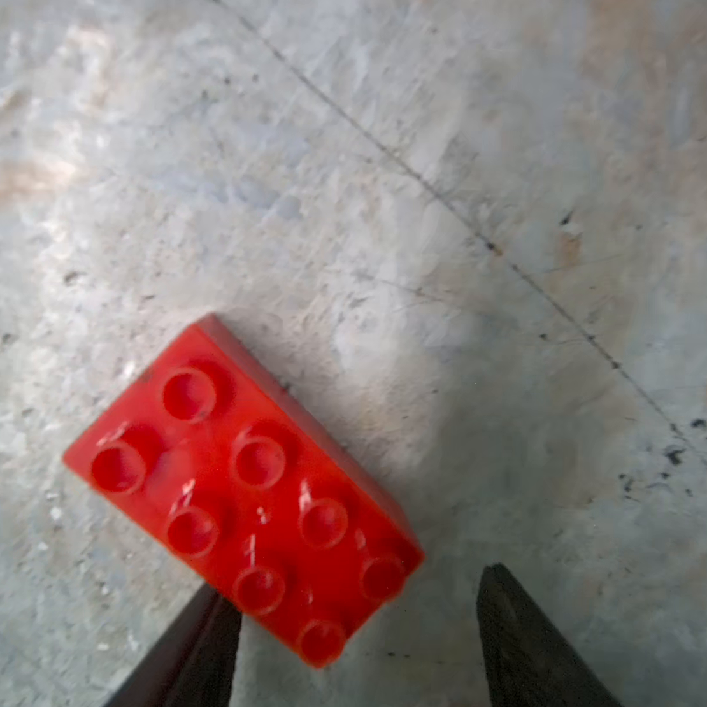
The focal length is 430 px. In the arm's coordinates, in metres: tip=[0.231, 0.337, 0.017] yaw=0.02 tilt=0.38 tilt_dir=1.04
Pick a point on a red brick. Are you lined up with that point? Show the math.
Red brick: at (244, 497)
Spot straight below the gripper: (352, 590)
Offset right in the image ≈ -0.022 m
Offset up in the image ≈ 0.026 m
Image right, in the arm's axes = (cos(yaw), sin(yaw)) = (cos(0.02), sin(0.02)) = (1.000, 0.020)
Image up, in the arm's axes = (-sin(yaw), cos(yaw)) = (-0.020, 1.000)
Move = offset right × image right + offset up × image up = -0.022 × (1.000, 0.020) + 0.026 × (-0.020, 1.000) = (-0.023, 0.026) m
Target = tip + move = (0.231, 0.337) + (-0.023, 0.026) = (0.208, 0.363) m
Length of the move = √((-0.023)² + 0.026²) = 0.035 m
Lined up (within 0.02 m)? 0.035 ≥ 0.02, so no
